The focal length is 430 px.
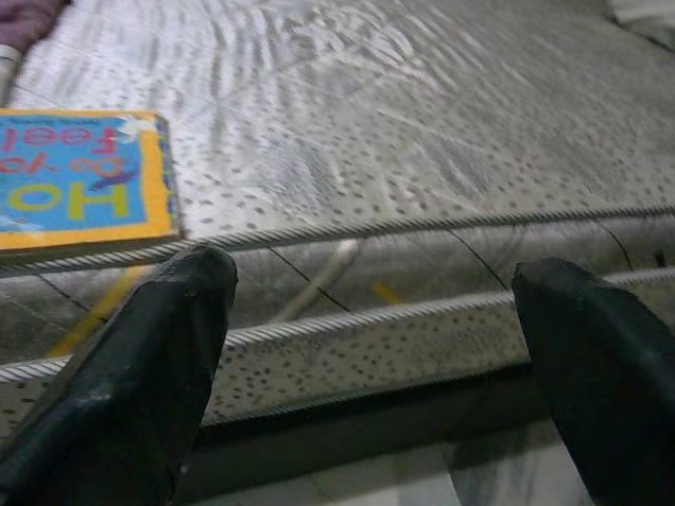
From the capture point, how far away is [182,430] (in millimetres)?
74

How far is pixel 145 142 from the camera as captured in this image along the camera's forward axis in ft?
1.200

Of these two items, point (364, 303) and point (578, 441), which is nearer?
point (578, 441)

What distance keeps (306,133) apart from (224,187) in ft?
0.378

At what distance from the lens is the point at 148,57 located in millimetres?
495

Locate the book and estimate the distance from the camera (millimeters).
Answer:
[72,195], 300 millimeters

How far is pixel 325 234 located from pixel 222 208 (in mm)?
81

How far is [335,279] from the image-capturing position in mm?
320

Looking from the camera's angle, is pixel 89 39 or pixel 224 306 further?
pixel 89 39

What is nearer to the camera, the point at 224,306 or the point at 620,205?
the point at 224,306

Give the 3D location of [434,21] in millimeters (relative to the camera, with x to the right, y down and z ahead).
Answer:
(167, -398, 735)

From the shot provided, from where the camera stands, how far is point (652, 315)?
0.068 m

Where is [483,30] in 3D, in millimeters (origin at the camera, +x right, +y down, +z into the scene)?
(252, -385, 739)

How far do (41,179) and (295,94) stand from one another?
264 mm

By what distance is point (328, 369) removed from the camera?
378 millimetres

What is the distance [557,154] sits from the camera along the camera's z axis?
1.476ft

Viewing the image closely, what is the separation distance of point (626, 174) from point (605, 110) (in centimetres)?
15.8

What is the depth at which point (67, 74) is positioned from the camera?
0.442 metres
